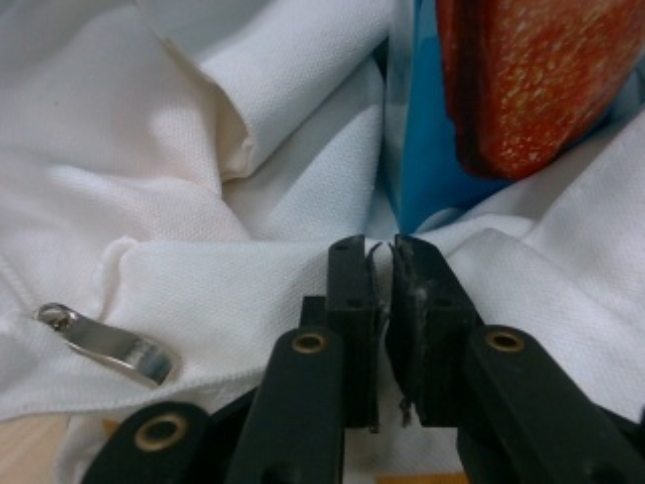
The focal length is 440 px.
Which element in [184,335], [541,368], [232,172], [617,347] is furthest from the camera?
[232,172]

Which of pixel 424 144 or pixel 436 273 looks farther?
pixel 424 144

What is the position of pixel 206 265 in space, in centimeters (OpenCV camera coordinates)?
(-3.3, 0.7, 12.8)

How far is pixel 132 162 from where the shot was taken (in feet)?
0.585

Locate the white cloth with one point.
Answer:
(220, 283)

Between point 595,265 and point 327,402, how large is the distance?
0.085 m

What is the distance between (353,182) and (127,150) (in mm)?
92

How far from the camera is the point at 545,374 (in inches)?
2.39

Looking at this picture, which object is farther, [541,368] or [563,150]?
[563,150]

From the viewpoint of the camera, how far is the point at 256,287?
0.386 feet

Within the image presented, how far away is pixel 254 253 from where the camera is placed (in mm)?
126

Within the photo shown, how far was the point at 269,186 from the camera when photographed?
0.173 m

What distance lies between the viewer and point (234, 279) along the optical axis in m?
0.122

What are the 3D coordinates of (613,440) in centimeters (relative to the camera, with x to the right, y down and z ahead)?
(3.4, 2.3, 4.9)

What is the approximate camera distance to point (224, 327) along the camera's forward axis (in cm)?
11.3

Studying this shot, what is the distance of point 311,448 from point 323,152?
13.2 centimetres

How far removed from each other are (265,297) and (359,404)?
44 mm

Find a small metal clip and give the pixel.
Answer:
[109,343]

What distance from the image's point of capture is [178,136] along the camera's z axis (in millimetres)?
173

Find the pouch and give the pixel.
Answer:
[422,172]
